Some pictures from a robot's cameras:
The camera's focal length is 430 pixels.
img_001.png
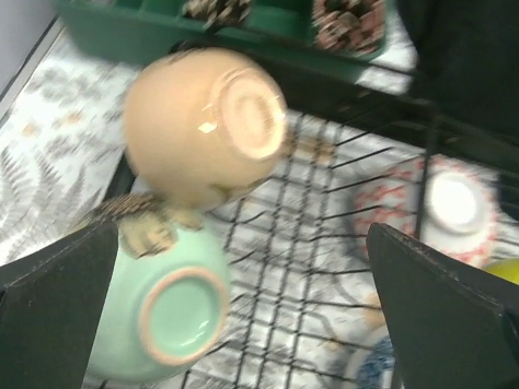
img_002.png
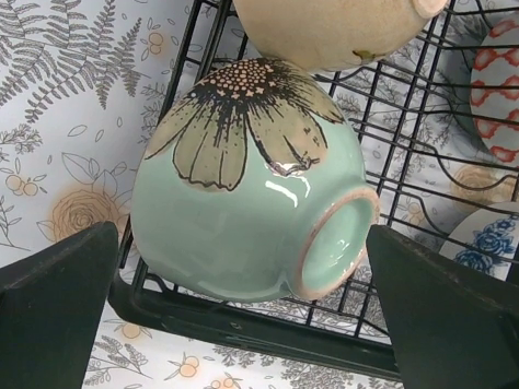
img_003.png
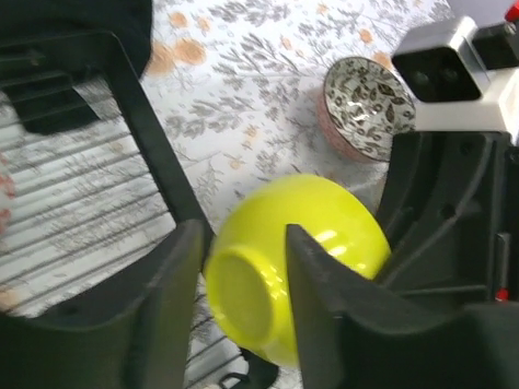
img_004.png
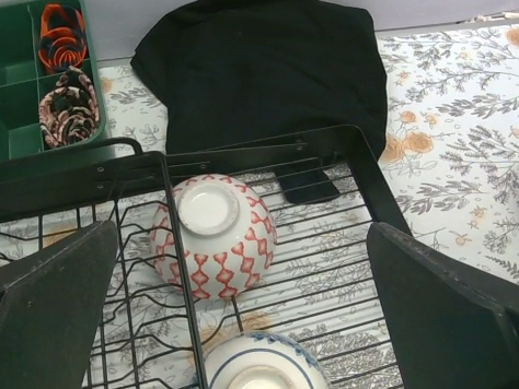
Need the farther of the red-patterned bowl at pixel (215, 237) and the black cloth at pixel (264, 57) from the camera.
black cloth

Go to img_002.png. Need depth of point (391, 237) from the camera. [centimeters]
13.1

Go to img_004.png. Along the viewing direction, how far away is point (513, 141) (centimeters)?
49.8

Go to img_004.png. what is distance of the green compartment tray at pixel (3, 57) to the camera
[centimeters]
51.3

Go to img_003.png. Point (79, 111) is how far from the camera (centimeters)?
34.6

